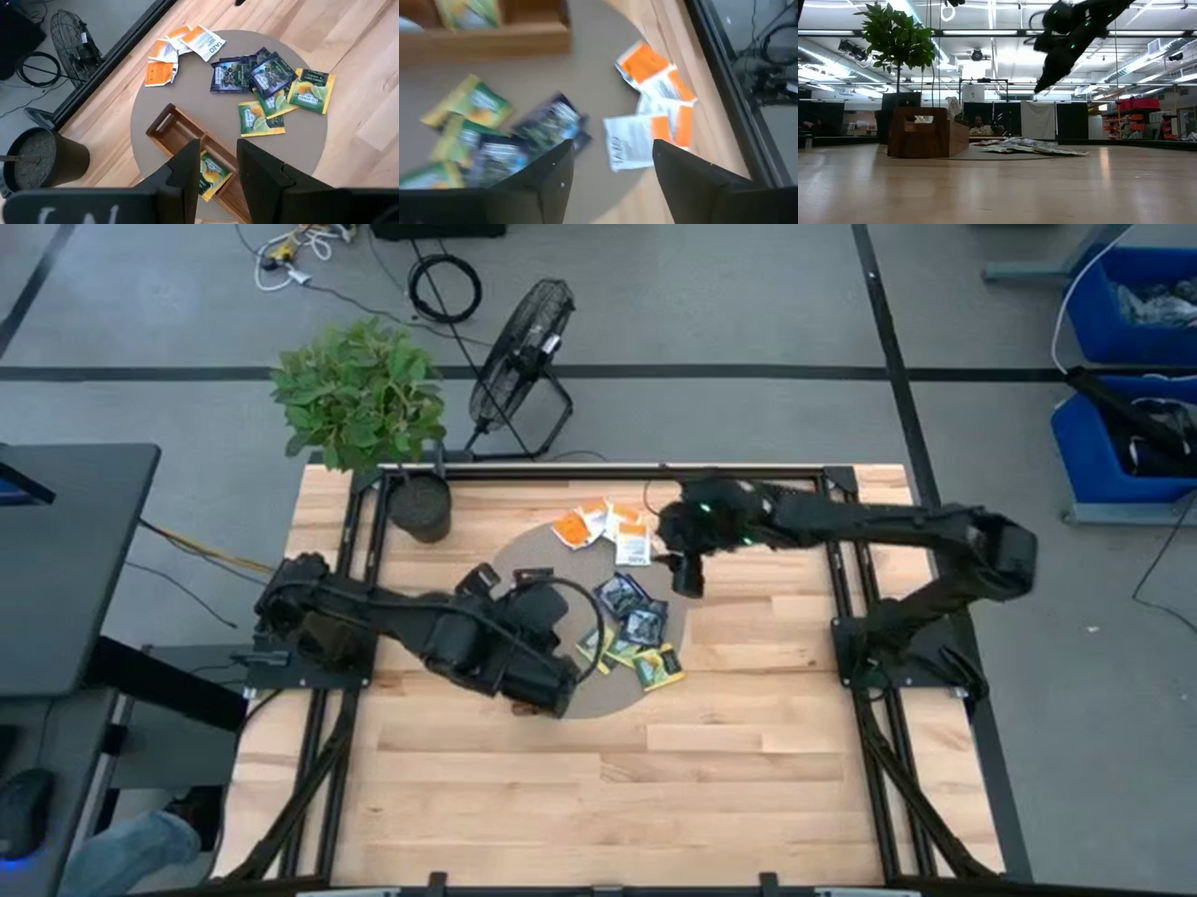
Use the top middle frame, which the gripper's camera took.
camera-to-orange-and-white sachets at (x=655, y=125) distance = 0.253 m.
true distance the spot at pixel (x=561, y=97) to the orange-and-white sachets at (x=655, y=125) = 0.123 m.
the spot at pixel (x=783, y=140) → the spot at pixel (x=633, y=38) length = 1.506 m.
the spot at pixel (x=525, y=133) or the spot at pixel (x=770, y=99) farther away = The spot at pixel (x=770, y=99).
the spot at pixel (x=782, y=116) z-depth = 1.336 m.
